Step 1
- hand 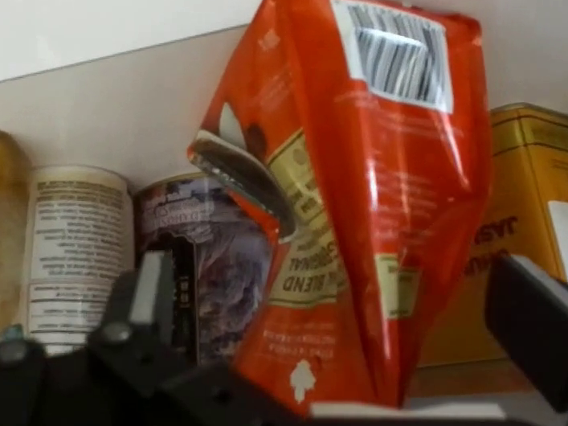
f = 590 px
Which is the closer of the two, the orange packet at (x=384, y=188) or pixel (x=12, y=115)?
the orange packet at (x=384, y=188)

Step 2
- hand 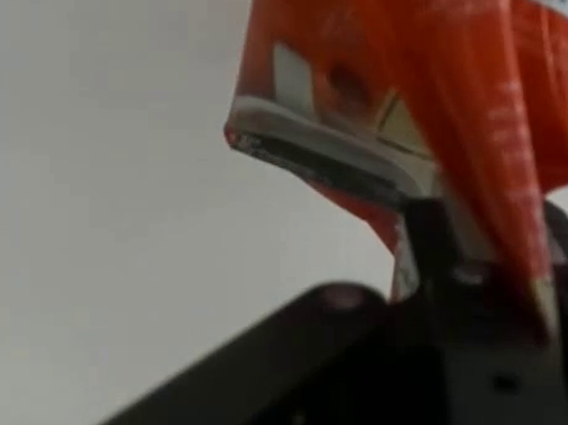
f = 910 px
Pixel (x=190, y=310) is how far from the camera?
about 32.5 centimeters

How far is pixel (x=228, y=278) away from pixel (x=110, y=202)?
about 5.3 centimeters

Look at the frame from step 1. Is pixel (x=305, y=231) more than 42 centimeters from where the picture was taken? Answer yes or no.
no

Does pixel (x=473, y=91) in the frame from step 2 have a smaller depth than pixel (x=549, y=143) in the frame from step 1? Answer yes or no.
yes

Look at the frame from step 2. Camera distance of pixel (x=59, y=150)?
about 27.0 centimeters

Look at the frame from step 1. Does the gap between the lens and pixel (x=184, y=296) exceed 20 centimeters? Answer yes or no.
yes

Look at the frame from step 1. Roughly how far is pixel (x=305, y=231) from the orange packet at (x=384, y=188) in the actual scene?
about 2.8 centimeters

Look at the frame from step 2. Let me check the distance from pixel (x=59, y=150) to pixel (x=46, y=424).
about 14.2 centimeters

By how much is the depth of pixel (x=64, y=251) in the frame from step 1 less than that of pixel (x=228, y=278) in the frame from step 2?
6.9 centimeters

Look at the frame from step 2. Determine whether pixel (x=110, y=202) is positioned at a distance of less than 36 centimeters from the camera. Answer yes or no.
yes

